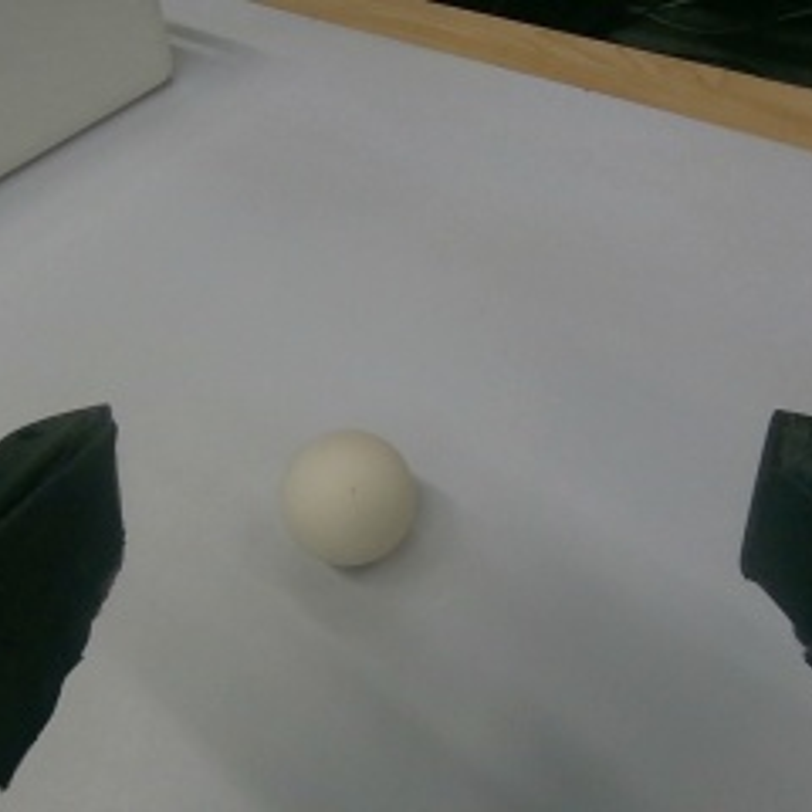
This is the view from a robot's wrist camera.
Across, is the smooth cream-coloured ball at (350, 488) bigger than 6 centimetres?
No.
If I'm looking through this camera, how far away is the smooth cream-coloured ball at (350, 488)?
The smooth cream-coloured ball at (350, 488) sits about 20.2 centimetres away.
